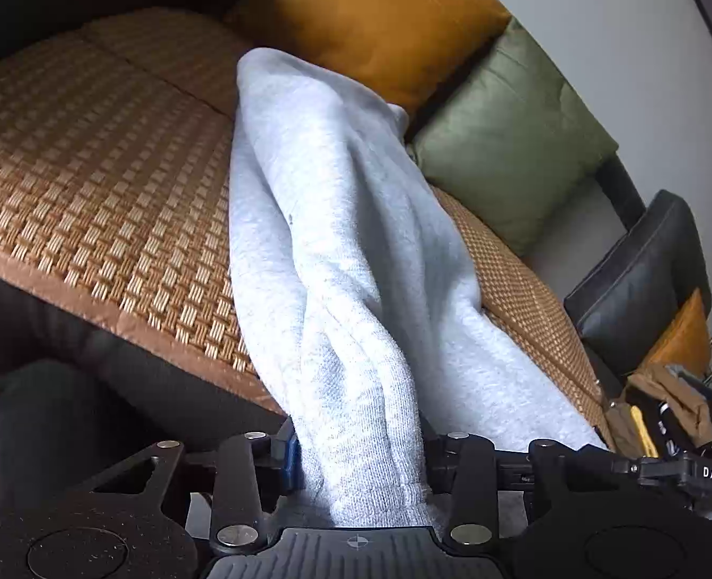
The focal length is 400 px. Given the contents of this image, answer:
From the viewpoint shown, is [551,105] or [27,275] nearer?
[27,275]

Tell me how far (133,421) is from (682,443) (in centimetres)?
102.5

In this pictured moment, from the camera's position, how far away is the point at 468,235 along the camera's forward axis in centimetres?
68.4

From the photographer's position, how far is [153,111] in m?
0.282

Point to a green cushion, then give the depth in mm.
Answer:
(514, 139), 749 mm

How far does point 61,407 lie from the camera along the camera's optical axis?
0.171 metres

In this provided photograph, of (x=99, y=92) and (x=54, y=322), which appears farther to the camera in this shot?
(x=99, y=92)

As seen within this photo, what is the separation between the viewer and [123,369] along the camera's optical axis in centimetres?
19.0

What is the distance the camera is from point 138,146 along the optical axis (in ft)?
0.807

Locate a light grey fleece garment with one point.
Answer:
[339,240]

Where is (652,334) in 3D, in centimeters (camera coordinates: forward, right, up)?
(98.6, 92.8, -11.9)

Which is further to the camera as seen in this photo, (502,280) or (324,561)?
(502,280)

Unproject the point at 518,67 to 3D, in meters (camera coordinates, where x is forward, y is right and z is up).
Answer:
(0.682, 0.334, 0.466)

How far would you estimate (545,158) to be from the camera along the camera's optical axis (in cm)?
77.6

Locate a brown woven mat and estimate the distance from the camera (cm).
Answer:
[73,176], 19.3 cm

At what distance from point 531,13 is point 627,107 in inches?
15.33

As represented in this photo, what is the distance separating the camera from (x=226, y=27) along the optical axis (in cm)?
59.4

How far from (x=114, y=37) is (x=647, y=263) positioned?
129.5 centimetres

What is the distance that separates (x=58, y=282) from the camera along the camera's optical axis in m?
0.166

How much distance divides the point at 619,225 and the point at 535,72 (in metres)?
0.620

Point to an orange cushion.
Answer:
(376, 27)
